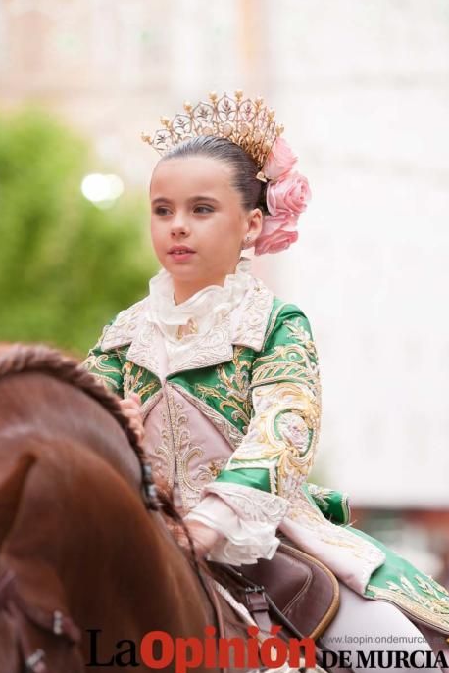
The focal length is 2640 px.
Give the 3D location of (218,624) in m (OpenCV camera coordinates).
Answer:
(-0.01, 0.58, 5.34)

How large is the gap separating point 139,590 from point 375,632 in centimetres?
125

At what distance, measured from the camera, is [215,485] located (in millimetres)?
5636

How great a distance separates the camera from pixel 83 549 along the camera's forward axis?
4503 mm

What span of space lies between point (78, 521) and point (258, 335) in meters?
1.90

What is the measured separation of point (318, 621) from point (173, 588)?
104cm

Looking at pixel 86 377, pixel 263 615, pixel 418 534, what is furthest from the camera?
pixel 418 534

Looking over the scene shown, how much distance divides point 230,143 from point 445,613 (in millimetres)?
1310

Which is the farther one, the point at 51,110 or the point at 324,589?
the point at 51,110

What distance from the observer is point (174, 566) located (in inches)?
201

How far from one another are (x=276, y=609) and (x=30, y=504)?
1629 millimetres

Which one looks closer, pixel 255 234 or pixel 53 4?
pixel 255 234

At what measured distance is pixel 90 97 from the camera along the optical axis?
138ft

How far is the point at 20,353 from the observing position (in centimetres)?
458

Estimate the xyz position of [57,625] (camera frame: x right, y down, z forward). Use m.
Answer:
(-0.27, 0.46, 4.23)

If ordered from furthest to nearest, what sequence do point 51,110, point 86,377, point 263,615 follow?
point 51,110, point 263,615, point 86,377

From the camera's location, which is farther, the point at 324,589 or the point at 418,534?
the point at 418,534

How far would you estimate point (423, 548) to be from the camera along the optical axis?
41.9 metres

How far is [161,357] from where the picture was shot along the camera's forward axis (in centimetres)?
642

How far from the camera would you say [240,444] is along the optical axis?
605 centimetres

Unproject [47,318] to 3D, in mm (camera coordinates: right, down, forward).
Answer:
(-1982, -198, 29530)

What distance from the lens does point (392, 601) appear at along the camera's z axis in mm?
6113

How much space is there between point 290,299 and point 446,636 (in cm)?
3912
